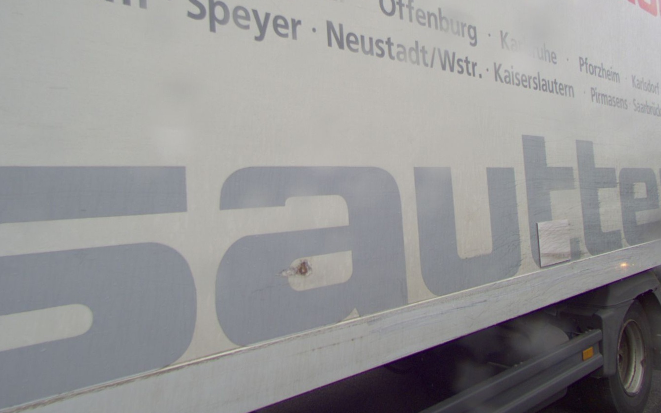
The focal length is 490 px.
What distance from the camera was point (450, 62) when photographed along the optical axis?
68.9 inches

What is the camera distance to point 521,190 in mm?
2140

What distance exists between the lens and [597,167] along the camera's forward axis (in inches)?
103

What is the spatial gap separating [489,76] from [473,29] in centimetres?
17

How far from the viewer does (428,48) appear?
1684 millimetres

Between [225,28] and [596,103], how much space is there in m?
2.24

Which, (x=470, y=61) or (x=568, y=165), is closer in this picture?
(x=470, y=61)

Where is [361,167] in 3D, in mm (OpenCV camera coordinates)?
(128, -154, 1980)

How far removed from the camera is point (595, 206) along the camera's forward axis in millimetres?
2610

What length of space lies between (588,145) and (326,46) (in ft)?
5.49

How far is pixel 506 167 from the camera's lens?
5.96 ft

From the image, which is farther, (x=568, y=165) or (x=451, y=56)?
(x=568, y=165)

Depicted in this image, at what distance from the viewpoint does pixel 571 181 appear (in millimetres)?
2496

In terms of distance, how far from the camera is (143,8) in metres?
1.41

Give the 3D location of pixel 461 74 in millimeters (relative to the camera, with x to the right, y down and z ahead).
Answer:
(488, -474, 1799)

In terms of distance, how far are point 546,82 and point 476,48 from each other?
82 cm

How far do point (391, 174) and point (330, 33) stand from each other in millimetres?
675

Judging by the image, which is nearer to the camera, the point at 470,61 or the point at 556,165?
the point at 470,61

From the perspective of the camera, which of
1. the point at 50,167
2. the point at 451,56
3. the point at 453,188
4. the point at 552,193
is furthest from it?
the point at 552,193

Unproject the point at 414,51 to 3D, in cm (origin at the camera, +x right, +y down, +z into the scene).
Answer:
(29, -52, 166)

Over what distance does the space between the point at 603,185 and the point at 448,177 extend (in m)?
1.36

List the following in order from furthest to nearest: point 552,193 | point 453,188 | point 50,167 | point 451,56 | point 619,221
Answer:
point 619,221 > point 552,193 > point 453,188 > point 451,56 > point 50,167

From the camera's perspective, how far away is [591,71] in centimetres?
270
